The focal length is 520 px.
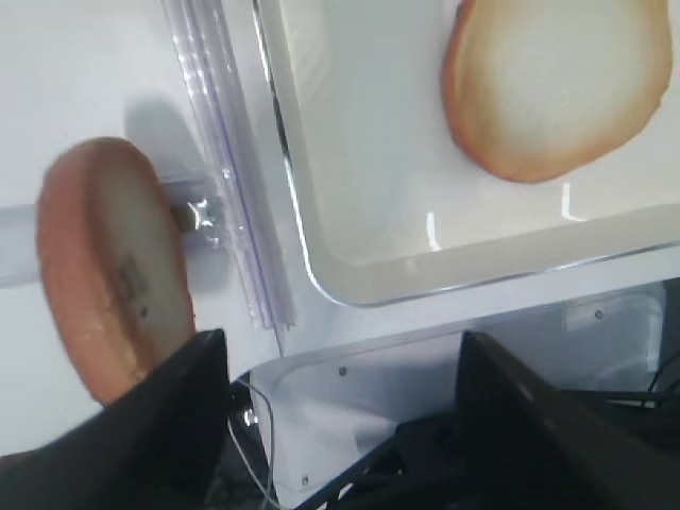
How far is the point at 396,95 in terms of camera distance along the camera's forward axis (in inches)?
9.09

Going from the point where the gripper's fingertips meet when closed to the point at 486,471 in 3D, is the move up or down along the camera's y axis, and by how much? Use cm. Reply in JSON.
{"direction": "down", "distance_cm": 1.9}

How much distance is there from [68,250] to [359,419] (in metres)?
0.492

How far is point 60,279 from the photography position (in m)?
0.144

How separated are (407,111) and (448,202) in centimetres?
5.1

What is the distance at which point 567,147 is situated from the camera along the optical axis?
0.241 m

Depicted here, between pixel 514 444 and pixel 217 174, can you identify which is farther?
pixel 217 174

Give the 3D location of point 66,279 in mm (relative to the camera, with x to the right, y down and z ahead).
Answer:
(-75, 13, 144)

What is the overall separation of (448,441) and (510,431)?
1.567ft

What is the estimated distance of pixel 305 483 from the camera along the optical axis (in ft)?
2.001

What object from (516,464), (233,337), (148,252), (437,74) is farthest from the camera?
(233,337)

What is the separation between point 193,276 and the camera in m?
0.252

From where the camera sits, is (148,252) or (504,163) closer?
(148,252)

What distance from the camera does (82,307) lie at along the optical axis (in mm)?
145

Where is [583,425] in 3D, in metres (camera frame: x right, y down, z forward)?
(0.036, 0.029, 0.079)

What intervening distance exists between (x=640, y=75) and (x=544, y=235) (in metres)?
0.084

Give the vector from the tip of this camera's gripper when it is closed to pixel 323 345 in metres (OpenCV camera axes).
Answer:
(-0.011, 0.034, 0.161)

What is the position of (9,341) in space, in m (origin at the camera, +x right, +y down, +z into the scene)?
(-0.160, 0.053, 0.252)

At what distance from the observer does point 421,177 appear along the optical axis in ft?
0.816

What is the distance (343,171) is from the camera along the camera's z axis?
0.242 m

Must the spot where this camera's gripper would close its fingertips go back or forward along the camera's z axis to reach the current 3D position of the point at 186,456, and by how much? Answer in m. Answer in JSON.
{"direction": "back", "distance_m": 0.029}

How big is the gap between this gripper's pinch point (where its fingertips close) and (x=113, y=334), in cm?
7.2

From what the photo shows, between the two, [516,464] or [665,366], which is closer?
[516,464]

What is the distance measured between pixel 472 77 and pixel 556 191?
81mm

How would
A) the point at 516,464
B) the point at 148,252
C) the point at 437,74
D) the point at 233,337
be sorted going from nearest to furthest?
the point at 516,464 → the point at 148,252 → the point at 437,74 → the point at 233,337

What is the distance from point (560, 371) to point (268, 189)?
19.53 inches

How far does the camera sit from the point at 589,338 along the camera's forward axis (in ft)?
1.933
